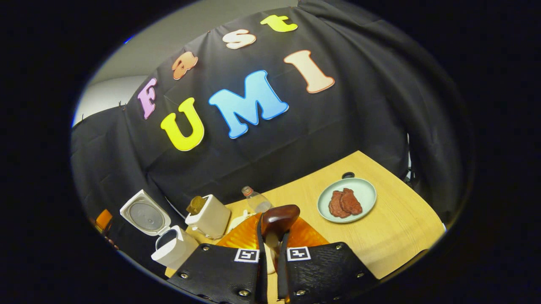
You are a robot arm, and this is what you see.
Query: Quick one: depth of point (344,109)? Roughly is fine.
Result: 61cm
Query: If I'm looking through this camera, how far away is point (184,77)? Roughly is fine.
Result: 60cm
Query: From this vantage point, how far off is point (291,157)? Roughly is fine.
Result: 71cm
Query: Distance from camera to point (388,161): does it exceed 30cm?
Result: Yep
